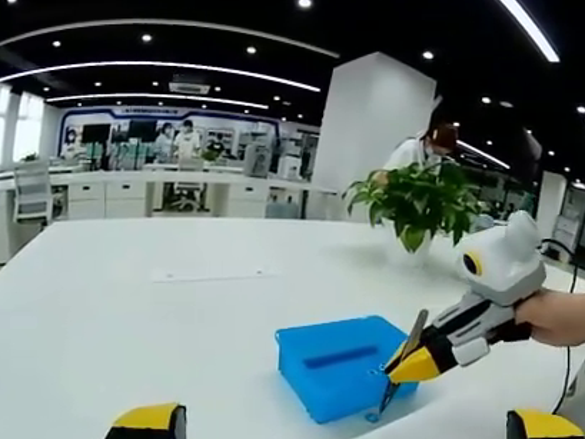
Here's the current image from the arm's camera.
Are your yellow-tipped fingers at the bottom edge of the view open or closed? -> Wide open.
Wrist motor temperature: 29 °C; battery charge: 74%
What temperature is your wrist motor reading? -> My wrist motor is reading 29 °C.
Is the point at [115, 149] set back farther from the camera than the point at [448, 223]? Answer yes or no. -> yes
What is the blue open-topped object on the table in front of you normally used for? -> It is normally used for holding or storing small items.
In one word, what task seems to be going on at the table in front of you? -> Picking
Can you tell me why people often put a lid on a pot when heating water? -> A lid traps heat and steam, so the water boils faster and uses less energy.
